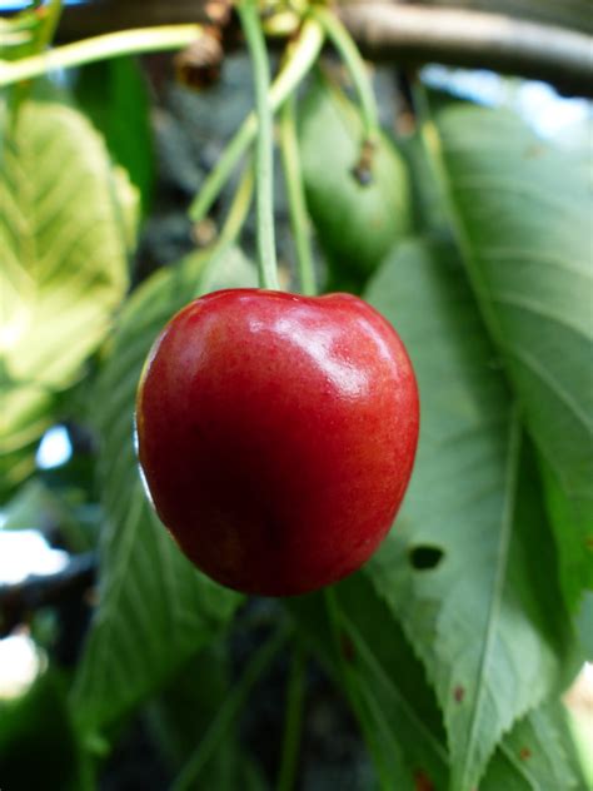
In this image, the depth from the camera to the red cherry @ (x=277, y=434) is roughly 9.0 cm.
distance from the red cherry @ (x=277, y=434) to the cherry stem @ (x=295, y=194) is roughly 3.8 cm
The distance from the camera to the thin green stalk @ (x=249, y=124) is 12.3 cm.
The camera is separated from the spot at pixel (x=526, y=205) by 13.5 cm.
